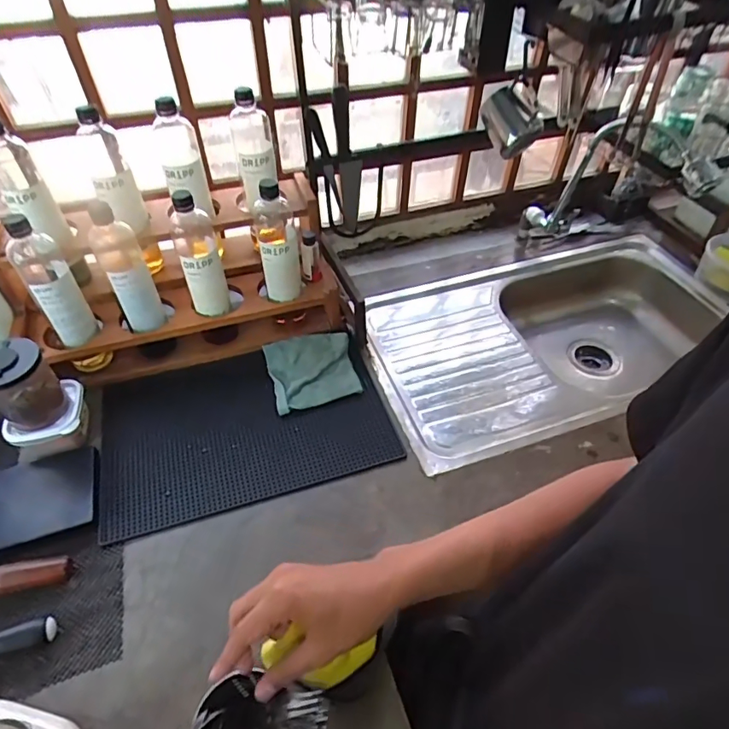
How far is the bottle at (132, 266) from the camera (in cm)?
77.9
